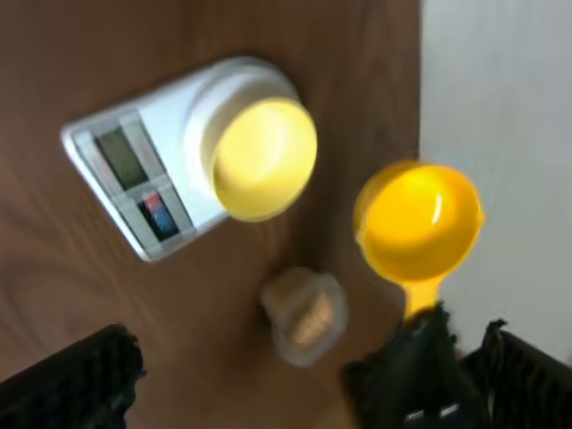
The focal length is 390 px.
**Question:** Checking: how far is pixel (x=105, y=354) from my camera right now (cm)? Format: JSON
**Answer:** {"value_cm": 9.1}

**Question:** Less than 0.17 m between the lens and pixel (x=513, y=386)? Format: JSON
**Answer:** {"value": true}

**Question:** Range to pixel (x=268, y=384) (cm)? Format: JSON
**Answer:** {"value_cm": 72.9}

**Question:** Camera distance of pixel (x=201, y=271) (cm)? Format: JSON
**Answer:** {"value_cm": 49.0}

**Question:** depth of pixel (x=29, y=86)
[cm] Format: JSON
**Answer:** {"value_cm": 29.5}

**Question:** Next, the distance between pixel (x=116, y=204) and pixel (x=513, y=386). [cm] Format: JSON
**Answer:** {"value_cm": 35.0}

